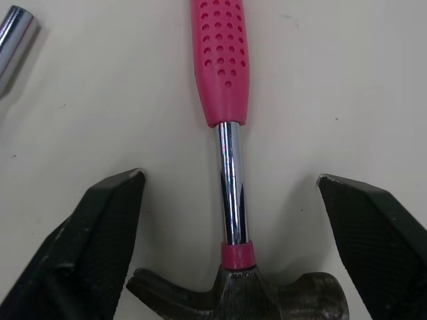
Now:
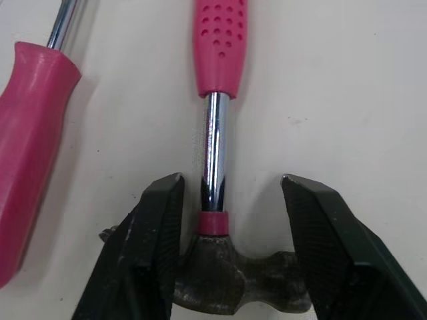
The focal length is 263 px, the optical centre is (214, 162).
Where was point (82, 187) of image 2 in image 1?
out of view
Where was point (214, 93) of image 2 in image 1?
moved
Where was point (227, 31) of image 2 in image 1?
moved
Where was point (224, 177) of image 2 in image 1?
moved
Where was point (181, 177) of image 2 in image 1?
on the gripper
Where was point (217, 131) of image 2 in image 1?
moved
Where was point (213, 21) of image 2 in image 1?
moved
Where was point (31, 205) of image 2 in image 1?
out of view
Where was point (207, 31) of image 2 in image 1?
moved
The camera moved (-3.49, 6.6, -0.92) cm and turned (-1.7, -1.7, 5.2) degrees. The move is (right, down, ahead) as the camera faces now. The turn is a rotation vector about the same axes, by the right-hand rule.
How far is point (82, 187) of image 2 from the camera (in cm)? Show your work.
In image 1: out of view, so can't triangulate
Estimated depth ≈ 9.4 cm
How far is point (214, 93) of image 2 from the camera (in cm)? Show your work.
In image 1: it moved, so can't triangulate
Estimated depth ≈ 8.8 cm
